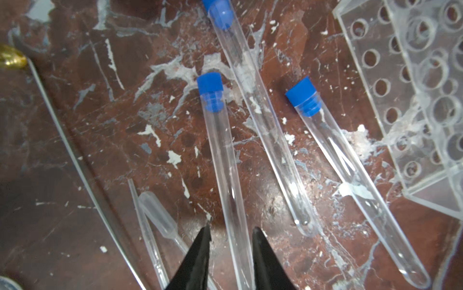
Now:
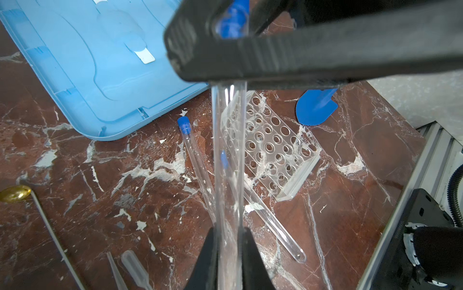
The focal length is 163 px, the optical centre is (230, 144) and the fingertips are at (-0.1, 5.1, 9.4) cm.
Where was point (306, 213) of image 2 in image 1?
[447, 231]
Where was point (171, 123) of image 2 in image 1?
out of view
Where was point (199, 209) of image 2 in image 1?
[264, 163]
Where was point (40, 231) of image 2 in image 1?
[48, 122]
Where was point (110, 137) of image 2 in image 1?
out of view
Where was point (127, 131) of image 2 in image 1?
out of view
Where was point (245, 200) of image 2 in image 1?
[345, 175]
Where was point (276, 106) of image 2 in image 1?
out of view
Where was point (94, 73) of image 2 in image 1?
out of view
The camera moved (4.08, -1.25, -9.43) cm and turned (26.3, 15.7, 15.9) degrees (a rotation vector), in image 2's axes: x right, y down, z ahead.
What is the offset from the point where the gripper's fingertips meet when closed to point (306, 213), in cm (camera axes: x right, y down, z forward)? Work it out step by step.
Same point in image 1: (447, 231)
Lens distortion: small
Corrected for the turn = (447, 231) rotated by (-26.3, -15.7, -15.9) degrees = (413, 244)
Disparity in x = 413 − 306 = 107 px
Pixels from centre = 413 − 230 = 183 px
Depth = (focal length × move right − pixels from centre × move ahead) ÷ disparity = (163 × 4.08 − 183 × (-9.43)) ÷ 107 = (665.04 − (-1725.69)) ÷ 107 = 2390.73 ÷ 107 = 22.3 cm
Right of the camera ≈ 10.4 cm
Down from the camera ≈ 8.8 cm
From the fingertips = (right, down, depth) − fingertips = (10.4, 8.8, 22.3) − (-0.1, 5.1, 9.4) = (10.5, 3.7, 12.9) cm
Would closing now pinch that exact spot? no
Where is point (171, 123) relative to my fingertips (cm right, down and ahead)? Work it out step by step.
Same point in image 1: out of view, so can't triangulate
Estimated depth ≈ 22.9 cm
Right of the camera ≈ -8.3 cm
Down from the camera ≈ -2.8 cm
From the fingertips = (right, down, depth) − fingertips = (-8.3, -2.8, 22.9) − (-0.1, 5.1, 9.4) = (-8.2, -7.9, 13.5) cm
Would closing now pinch that exact spot? no
